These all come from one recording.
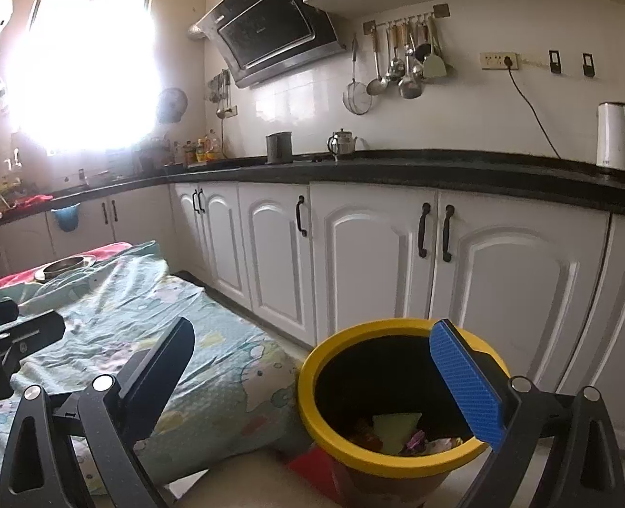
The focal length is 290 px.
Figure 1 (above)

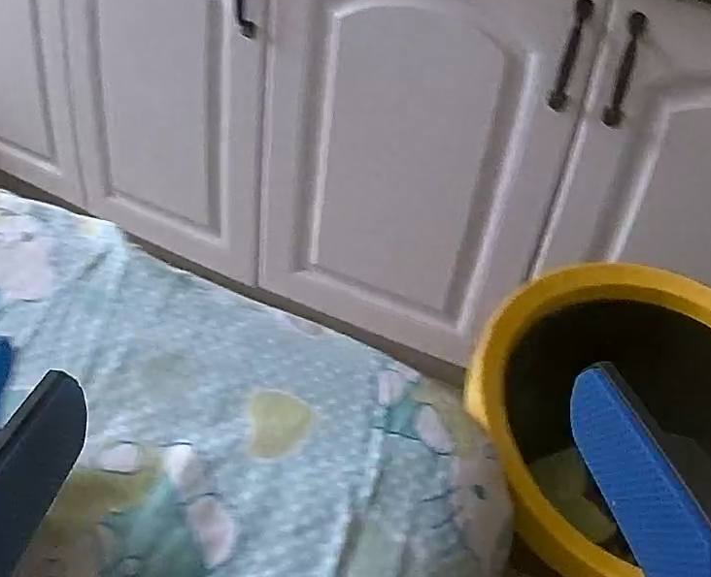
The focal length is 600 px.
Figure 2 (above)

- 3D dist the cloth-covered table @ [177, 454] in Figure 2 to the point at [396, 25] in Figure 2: 21.8 in
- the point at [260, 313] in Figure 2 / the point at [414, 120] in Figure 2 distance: 18.2 in
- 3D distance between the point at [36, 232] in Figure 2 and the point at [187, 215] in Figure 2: 26.3 in
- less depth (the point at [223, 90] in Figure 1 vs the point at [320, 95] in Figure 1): the point at [320, 95] in Figure 1
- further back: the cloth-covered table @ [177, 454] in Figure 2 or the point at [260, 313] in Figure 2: the point at [260, 313] in Figure 2
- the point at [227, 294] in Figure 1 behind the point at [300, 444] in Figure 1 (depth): 44.6 in
